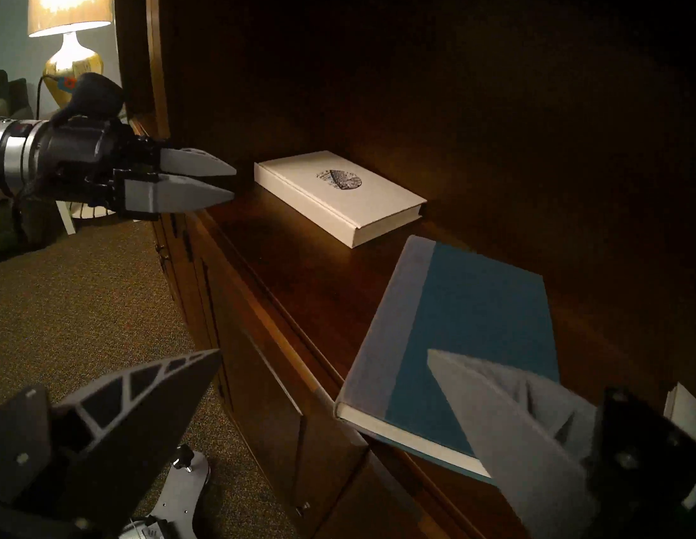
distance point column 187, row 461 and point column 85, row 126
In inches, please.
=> 32 in
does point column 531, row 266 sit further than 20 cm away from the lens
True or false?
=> true
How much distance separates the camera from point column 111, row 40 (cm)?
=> 124 cm
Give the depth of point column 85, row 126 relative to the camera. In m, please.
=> 0.21 m
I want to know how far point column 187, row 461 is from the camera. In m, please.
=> 0.70 m
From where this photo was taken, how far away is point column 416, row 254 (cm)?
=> 35 cm
